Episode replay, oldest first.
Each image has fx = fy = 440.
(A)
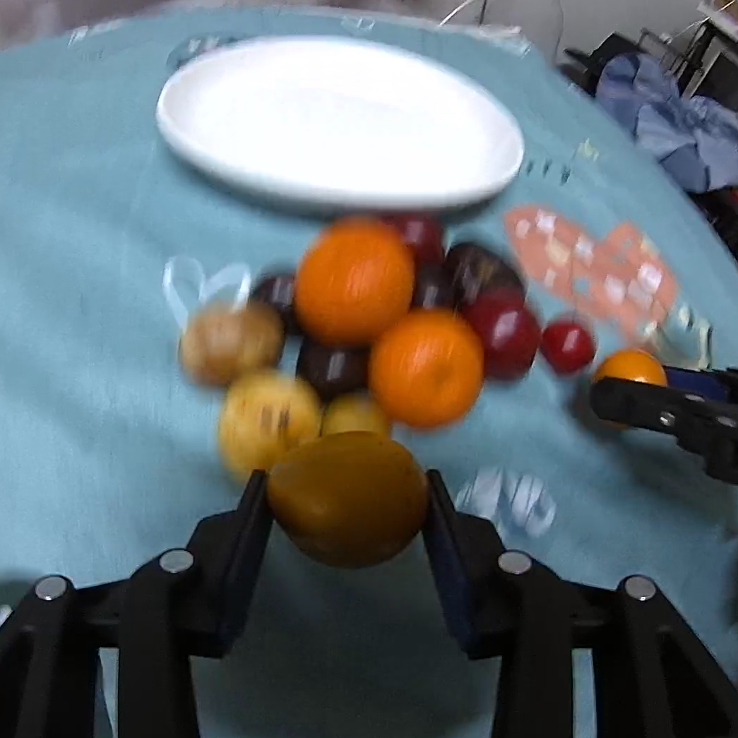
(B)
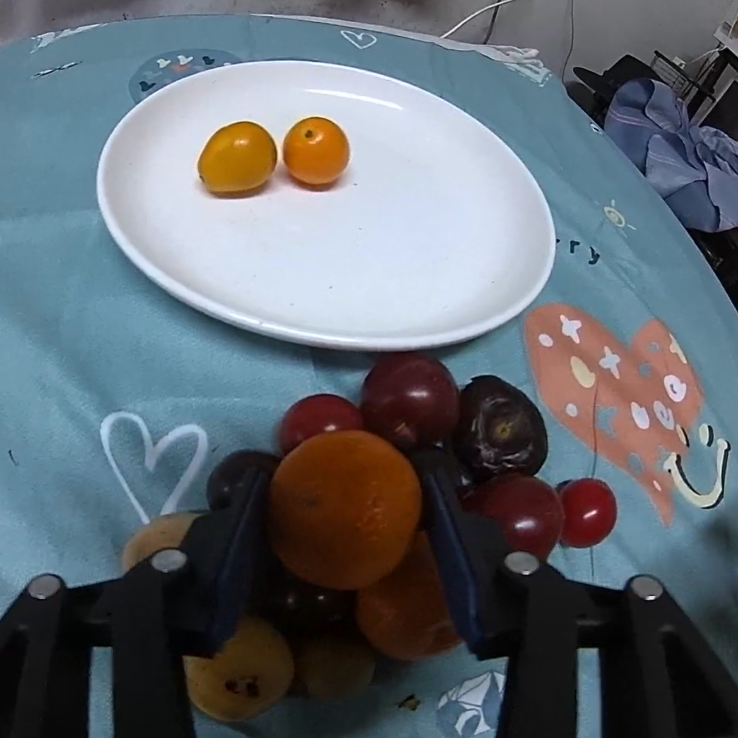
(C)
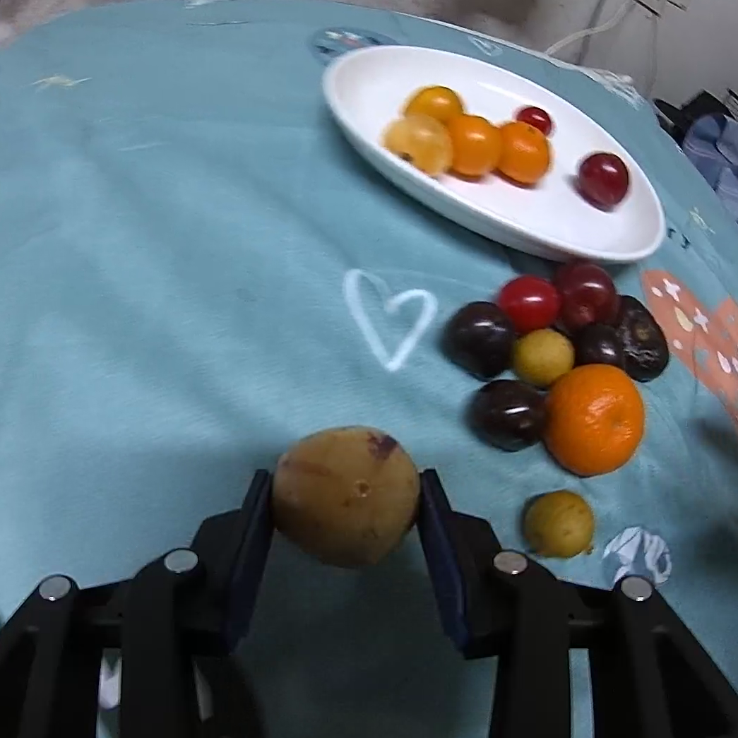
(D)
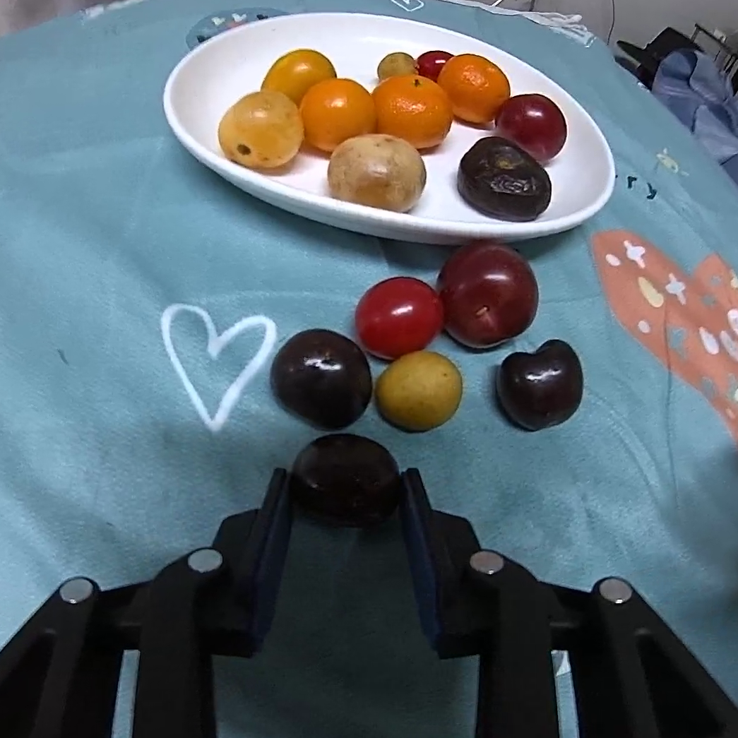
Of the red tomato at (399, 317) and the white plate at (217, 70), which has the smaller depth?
The red tomato
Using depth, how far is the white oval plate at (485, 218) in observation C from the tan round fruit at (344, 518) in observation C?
About 150 mm
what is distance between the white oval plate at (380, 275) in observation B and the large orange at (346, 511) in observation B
About 136 mm
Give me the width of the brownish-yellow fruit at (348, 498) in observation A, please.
About 38 mm
